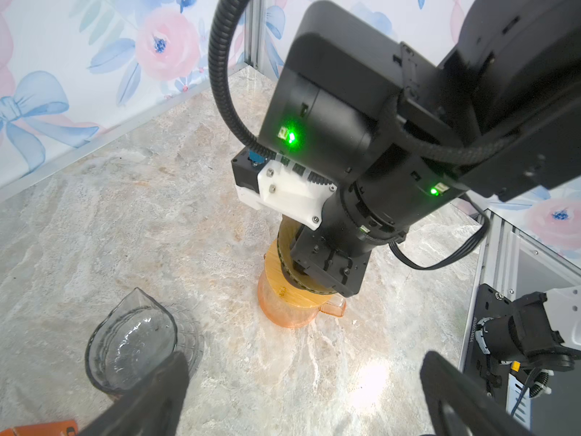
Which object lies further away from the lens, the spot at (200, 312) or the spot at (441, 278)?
spot at (441, 278)
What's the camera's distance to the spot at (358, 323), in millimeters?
388
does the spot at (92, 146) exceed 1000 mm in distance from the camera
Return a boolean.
False
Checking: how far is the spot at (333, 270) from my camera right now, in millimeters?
204
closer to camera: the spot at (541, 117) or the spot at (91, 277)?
spot at (541, 117)
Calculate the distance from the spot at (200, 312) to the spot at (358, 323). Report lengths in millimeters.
244
